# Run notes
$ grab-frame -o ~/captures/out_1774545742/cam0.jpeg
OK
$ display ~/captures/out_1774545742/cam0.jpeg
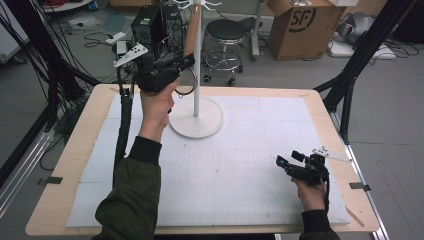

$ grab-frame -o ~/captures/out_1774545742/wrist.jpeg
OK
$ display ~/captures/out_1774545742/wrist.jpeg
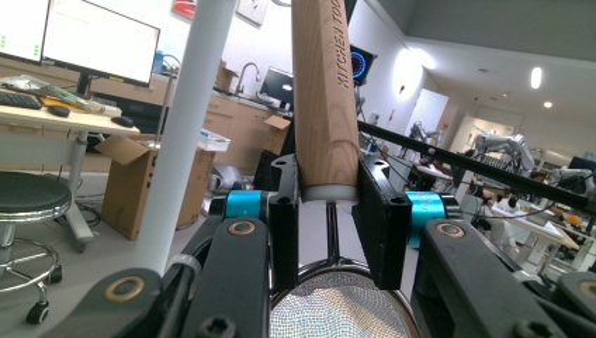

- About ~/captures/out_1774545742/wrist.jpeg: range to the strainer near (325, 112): 0.11 m
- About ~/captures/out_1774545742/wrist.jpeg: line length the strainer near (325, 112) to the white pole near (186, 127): 0.09 m
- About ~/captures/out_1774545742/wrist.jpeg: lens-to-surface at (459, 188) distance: 3.29 m
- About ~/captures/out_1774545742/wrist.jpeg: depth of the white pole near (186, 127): 0.16 m
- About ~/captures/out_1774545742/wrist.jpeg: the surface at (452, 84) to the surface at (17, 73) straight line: 5.70 m
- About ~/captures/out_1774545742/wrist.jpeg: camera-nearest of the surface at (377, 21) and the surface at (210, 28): the surface at (210, 28)
